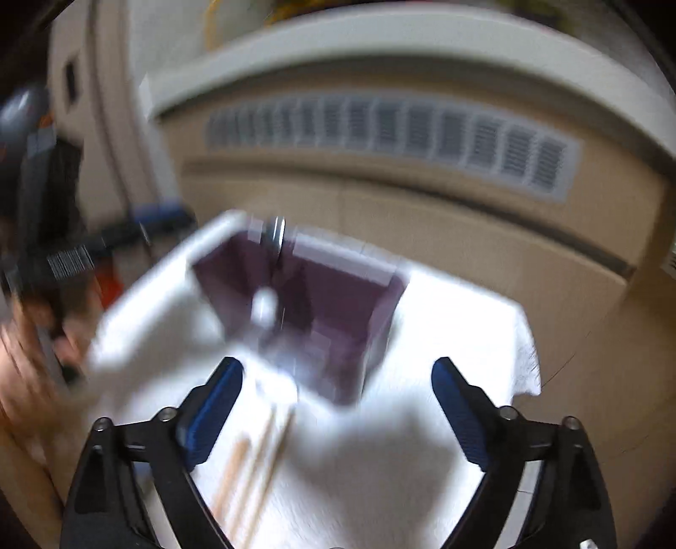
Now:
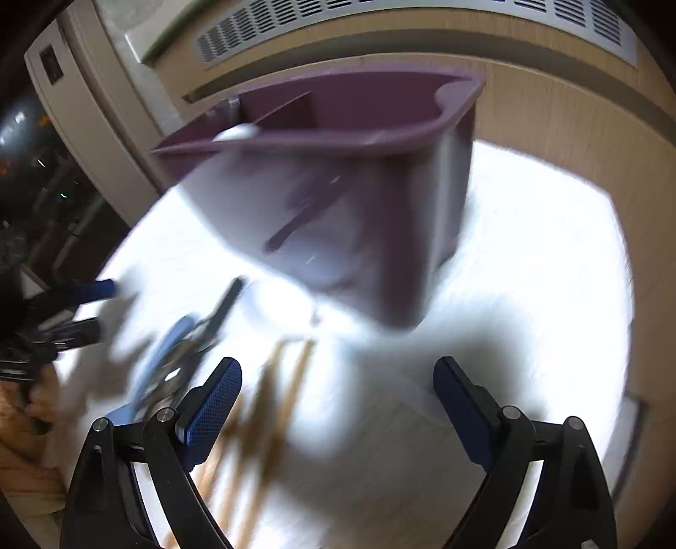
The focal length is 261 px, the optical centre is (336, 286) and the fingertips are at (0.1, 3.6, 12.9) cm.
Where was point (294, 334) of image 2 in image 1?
[281, 403]
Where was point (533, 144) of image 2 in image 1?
[462, 267]
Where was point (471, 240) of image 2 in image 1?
[395, 350]
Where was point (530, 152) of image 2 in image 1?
[458, 274]
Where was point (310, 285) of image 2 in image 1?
[294, 375]
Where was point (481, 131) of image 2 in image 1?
[422, 256]
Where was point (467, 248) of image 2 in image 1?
[392, 356]
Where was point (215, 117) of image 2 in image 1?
[235, 246]
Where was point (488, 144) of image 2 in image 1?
[424, 269]
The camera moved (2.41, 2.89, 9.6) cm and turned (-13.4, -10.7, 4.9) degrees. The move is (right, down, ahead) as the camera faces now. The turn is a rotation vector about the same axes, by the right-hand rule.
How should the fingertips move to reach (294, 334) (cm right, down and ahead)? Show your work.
Match in image 1: (281, 403)
Lens distortion: too large to triangulate
Depth by eye ~ 13.7 cm
Right of the camera = (x - centre x) * depth / focal length = (294 - 336) * 13.7 / 261 = -2.2 cm
Down from the camera = (y - centre y) * depth / focal length = (334 - 286) * 13.7 / 261 = 2.5 cm
Offset = (right, down, depth) - fingertips = (-2.2, 2.5, 13.7) - (0.1, 3.6, 12.9) = (-2.3, -1.1, 0.8) cm
If I closed now, would that point be between the fingertips? maybe
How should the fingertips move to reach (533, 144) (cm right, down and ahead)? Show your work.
Match in image 1: (462, 267)
Lens distortion: too large to triangulate
Depth by eye ~ 16.8 cm
Right of the camera ~ 19.1 cm
Down from the camera ~ -13.8 cm
Offset = (right, down, depth) - fingertips = (19.1, -13.8, 16.8) - (0.1, 3.6, 12.9) = (19.0, -17.4, 3.9) cm
If I closed now, would that point be between the fingertips? no
